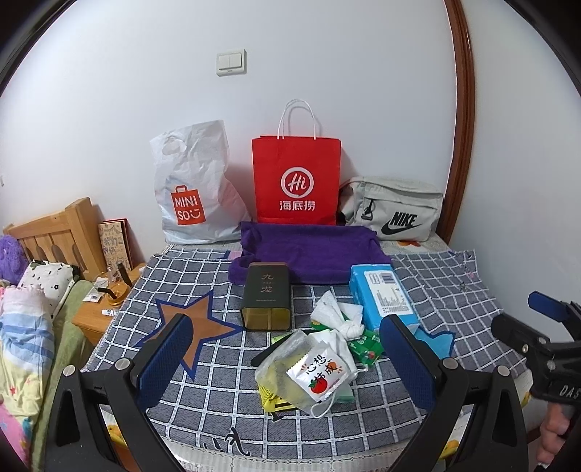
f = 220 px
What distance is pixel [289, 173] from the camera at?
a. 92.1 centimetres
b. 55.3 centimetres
b. 55.3 centimetres
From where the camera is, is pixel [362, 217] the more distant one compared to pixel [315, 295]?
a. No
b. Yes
b. Yes
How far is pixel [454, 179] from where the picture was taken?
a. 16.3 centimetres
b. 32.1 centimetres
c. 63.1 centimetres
c. 63.1 centimetres
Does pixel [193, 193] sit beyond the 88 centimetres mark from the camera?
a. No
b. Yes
a. No
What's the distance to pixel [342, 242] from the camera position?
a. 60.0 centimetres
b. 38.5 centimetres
a. 60.0 centimetres
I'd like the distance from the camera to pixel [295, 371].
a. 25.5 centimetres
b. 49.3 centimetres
a. 25.5 centimetres
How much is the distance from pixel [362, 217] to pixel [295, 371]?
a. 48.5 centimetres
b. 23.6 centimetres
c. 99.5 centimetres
a. 48.5 centimetres
